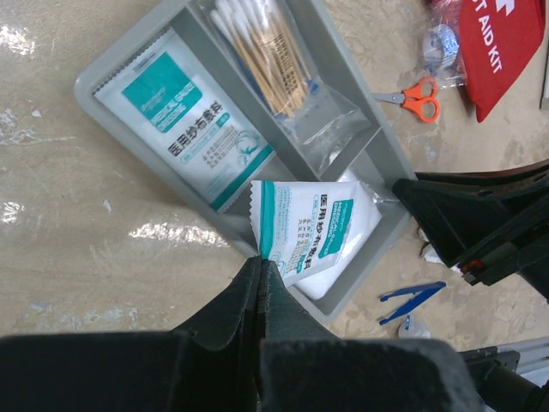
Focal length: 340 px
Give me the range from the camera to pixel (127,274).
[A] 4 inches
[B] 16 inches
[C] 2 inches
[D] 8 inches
[D]
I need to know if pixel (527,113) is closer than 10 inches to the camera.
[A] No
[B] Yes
[A]
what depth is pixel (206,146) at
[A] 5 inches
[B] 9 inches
[B]
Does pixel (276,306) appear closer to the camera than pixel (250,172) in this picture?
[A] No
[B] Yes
[B]
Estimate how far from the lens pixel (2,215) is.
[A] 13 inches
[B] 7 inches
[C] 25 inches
[B]
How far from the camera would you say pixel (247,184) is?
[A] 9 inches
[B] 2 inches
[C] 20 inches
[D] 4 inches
[A]
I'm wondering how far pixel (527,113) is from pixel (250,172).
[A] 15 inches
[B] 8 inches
[A]
